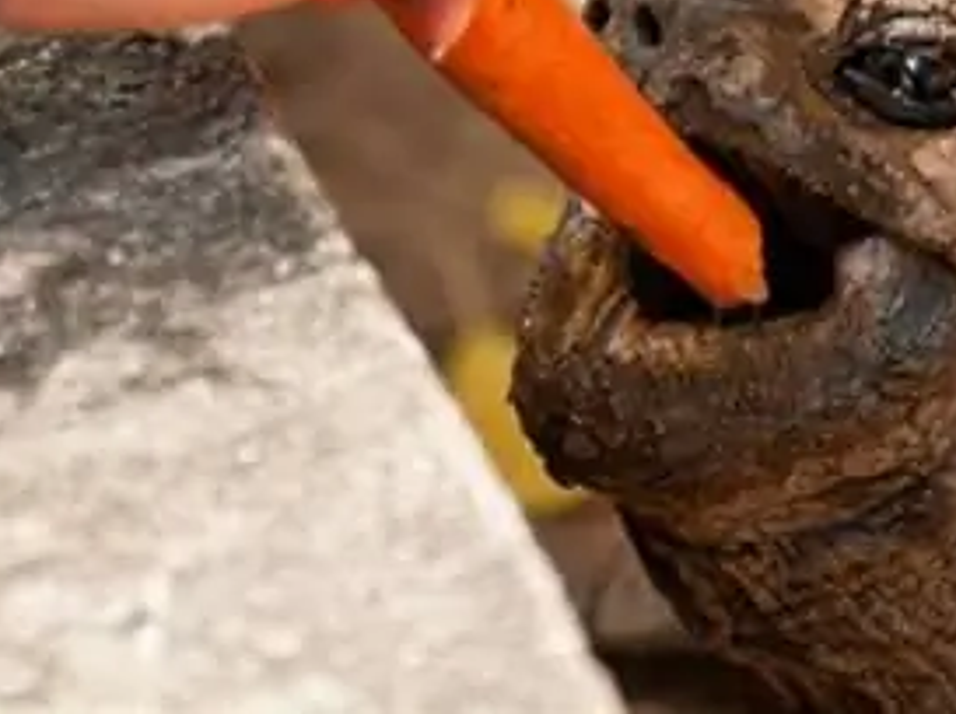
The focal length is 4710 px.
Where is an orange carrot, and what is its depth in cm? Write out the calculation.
Location: (600, 131)
Edges: (390, 1), (761, 299)
Size in pixels = √((761 - 390)² + (299 - 1)²) = 476 px
True size ≈ 10.3 cm
Depth = focal length · true size / size in pixels = 4710 · 10.3 / 476 = 101.9 cm
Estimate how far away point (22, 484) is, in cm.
93.5
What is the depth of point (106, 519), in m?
0.928
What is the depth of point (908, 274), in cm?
107.7
